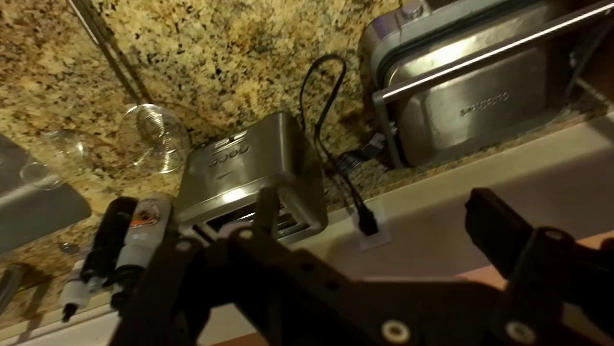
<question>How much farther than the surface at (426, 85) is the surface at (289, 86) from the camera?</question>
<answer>Depth difference is 0.19 meters.</answer>
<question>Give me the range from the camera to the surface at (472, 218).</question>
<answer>Around 0.16 meters.</answer>
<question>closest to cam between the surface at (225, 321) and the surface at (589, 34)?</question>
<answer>Should be the surface at (589, 34).</answer>
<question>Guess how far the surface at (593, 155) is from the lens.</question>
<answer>Approximately 0.64 meters.</answer>
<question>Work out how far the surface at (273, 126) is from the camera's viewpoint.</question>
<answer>I'd estimate 0.70 meters.</answer>
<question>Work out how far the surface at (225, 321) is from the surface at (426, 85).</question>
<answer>Close to 0.59 meters.</answer>
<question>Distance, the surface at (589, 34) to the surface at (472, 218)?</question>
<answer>Looks like 0.52 meters.</answer>
